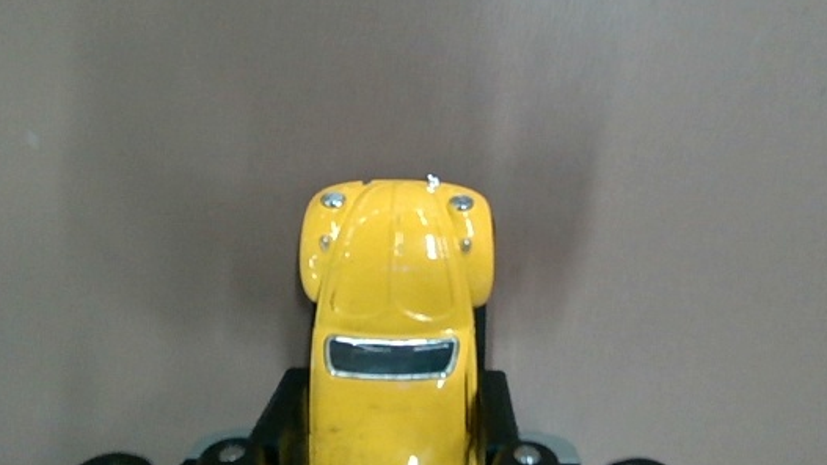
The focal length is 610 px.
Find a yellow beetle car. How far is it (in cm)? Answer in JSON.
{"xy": [394, 252], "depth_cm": 13.6}
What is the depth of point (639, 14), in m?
0.156
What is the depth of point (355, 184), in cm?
14.9
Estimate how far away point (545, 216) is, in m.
0.160
